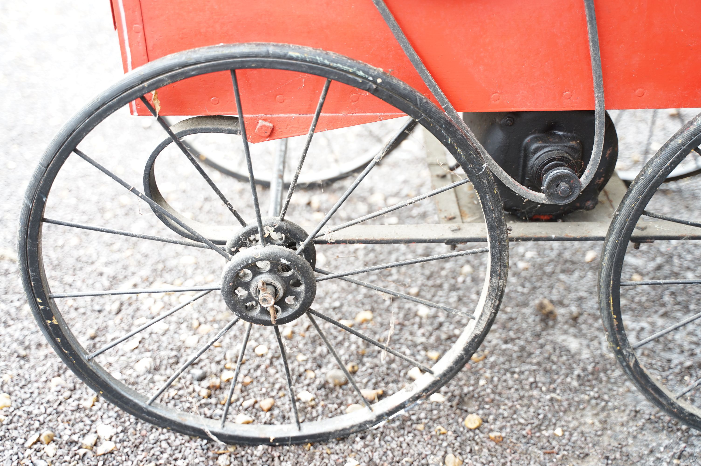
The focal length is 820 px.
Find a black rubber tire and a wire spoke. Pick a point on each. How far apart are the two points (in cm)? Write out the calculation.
Black rubber tire: pixel (242, 61), depth ≈ 76.5 cm
Wire spoke: pixel (248, 158), depth ≈ 81.2 cm
Difference in the image plane ≈ 8.6 cm
Depth difference = 81.2 − 76.5 = 4.7 cm
Total distance = √(difference in the image plane² + depth difference²) = √(8.6² + 4.7²) = 9.8 cm
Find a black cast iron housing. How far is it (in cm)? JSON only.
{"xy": [544, 155], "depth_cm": 91.4}
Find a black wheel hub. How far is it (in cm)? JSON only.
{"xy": [268, 285], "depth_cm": 88.3}
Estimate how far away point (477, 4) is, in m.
0.79
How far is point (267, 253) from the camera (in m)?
0.86
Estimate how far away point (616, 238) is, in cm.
85.6
